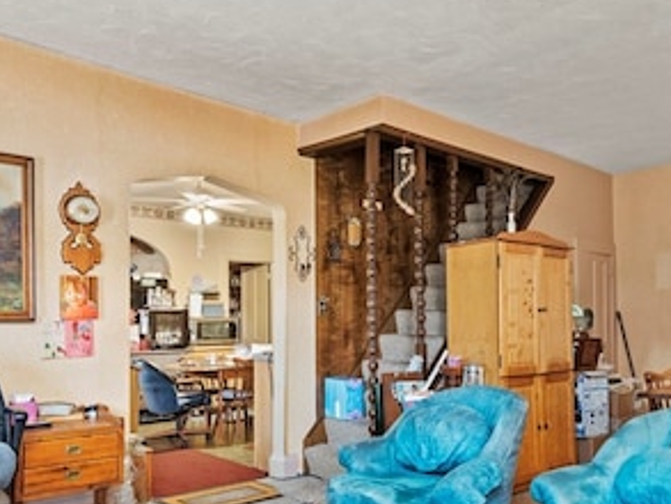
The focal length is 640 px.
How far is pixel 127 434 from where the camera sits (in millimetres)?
4185

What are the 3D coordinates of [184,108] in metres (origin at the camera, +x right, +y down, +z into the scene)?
(-1.03, -0.95, 4.79)

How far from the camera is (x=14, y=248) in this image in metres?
3.96

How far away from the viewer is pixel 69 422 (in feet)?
12.2

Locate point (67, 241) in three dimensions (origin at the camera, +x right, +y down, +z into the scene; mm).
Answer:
(-1618, -26, 4135)

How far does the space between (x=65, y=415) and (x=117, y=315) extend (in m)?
0.74

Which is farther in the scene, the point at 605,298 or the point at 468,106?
the point at 605,298

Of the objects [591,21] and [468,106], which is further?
[468,106]

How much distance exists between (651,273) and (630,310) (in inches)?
18.1

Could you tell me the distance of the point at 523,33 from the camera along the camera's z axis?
3.79 metres

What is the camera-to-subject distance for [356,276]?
5.59 metres

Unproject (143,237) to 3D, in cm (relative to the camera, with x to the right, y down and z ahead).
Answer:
(-262, -13, 926)

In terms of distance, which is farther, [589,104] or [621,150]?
[621,150]

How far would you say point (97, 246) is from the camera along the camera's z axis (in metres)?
4.25

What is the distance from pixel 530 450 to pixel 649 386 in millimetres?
946

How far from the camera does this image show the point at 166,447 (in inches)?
257

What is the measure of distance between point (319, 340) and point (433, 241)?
6.15 feet

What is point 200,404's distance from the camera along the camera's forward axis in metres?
6.88

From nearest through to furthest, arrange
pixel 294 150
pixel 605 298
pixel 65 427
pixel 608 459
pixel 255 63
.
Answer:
pixel 608 459 < pixel 65 427 < pixel 255 63 < pixel 294 150 < pixel 605 298

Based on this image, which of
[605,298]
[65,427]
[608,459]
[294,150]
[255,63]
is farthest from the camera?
[605,298]

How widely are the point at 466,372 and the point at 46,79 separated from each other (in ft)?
10.4

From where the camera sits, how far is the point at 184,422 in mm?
7116

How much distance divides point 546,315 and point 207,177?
8.70 feet
